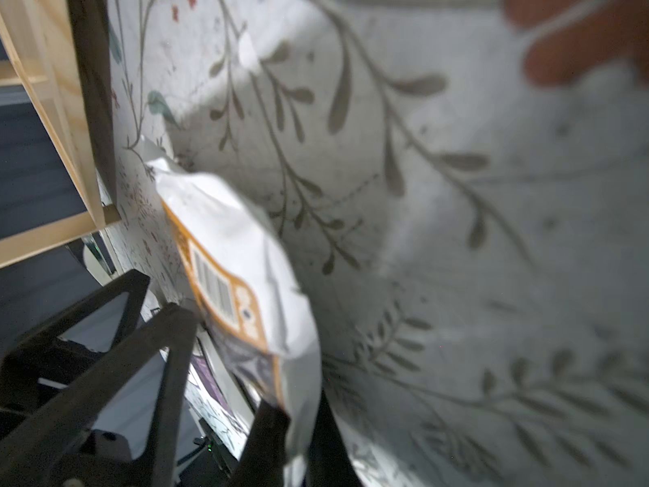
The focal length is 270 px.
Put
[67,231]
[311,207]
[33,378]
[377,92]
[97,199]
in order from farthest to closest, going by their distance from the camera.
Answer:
1. [67,231]
2. [97,199]
3. [33,378]
4. [311,207]
5. [377,92]

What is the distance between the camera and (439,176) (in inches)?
1.73

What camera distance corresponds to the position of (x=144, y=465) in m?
0.113

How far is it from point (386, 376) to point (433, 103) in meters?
0.059

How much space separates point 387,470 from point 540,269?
0.267ft

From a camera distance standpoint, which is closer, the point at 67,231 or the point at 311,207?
the point at 311,207

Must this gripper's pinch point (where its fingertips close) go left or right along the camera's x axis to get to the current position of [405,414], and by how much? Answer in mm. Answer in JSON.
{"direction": "right", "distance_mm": 29}

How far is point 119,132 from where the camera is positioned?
15.7 centimetres

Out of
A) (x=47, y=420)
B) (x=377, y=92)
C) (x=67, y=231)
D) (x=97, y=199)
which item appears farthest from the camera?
(x=67, y=231)

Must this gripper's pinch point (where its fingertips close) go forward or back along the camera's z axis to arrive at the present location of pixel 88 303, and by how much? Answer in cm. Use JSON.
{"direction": "forward", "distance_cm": 8.5}

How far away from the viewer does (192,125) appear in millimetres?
90

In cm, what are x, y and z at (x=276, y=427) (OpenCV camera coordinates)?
(-1.3, 4.6, 7.3)

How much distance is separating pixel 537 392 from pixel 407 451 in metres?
0.045

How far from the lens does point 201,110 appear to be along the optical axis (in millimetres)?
83

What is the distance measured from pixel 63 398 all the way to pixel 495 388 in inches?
5.55

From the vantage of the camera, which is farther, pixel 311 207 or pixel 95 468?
pixel 95 468

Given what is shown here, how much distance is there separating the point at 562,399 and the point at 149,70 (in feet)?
0.467

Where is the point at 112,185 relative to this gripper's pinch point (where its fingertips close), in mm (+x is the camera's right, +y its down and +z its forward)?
(-193, -101, 144)

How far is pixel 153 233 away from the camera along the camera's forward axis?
0.642ft

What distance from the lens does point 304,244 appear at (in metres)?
0.074

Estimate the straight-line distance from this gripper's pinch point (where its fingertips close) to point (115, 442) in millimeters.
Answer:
103

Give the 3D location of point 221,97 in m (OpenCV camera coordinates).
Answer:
(-0.029, -0.038, 0.073)

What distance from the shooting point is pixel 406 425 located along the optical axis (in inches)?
2.92

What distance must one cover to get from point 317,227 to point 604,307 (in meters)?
0.048

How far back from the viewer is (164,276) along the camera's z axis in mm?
229

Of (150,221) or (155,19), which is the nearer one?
(155,19)

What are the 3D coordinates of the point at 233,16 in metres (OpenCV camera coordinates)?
(-0.021, -0.047, 0.058)
